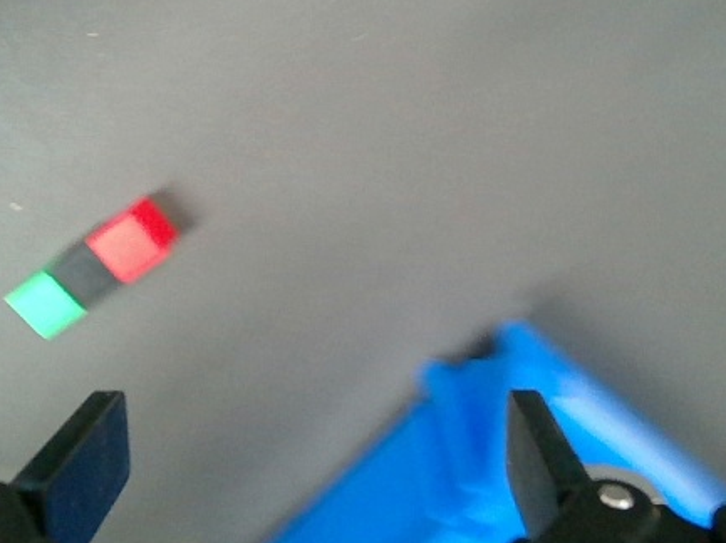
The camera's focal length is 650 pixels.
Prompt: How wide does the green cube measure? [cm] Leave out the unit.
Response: 3.7

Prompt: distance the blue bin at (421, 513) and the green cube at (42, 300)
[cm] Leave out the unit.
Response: 26.2

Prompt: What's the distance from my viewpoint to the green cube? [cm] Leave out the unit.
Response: 40.2

